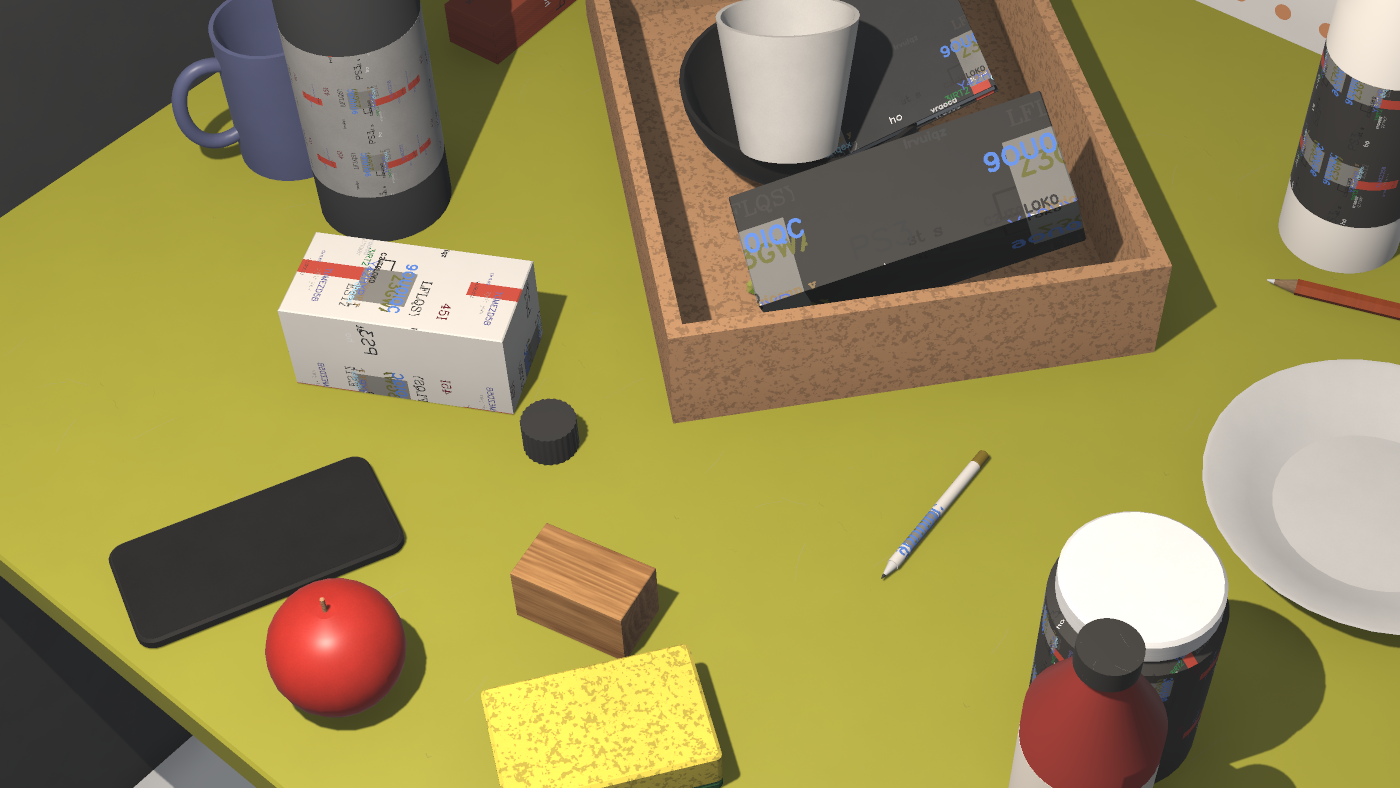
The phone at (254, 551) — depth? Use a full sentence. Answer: The phone at (254, 551) has a depth from the camera of 45 in.
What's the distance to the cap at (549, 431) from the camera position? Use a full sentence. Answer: The distance from the camera to the cap at (549, 431) is 46 in.
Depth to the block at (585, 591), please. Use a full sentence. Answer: The block at (585, 591) appears at a camera distance of 42 in.
